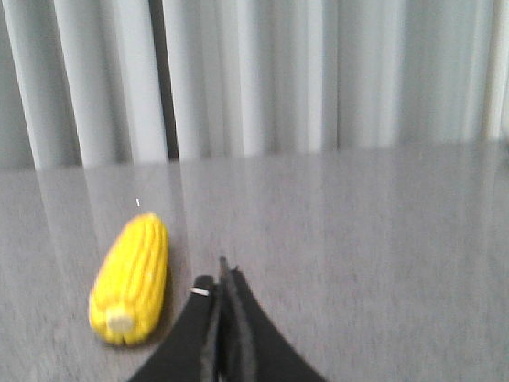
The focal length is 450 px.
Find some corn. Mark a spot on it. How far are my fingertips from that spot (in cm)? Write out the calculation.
Where the fingertips would meet: pixel (224, 308), depth ≈ 11.7 cm
Corn: pixel (129, 286), depth ≈ 31.4 cm
Ahead = object depth - fingertip depth = 31.4 - 11.7 = 19.7 cm
Right of the fingertips ≈ -6.1 cm
Down from the fingertips ≈ 3.9 cm
Distance = sqrt(ahead^2 + right^2 + down^2) = sqrt(19.7^2 + (-6.1)^2 + 3.9^2) = 21.0 cm
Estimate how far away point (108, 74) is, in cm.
78.4
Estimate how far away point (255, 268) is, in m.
0.408
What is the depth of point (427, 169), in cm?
64.1
